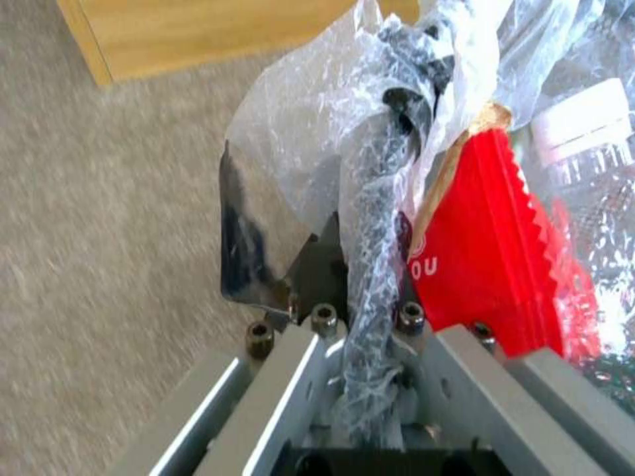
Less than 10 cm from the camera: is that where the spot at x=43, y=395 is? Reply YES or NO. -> NO.
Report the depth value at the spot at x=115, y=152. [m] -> Around 0.34 m.
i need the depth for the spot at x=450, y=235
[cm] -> Around 14 cm.
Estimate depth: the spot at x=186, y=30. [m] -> Around 0.35 m.
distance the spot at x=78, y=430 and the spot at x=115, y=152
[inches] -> Around 8 in.
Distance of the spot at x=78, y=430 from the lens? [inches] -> Around 11 in.
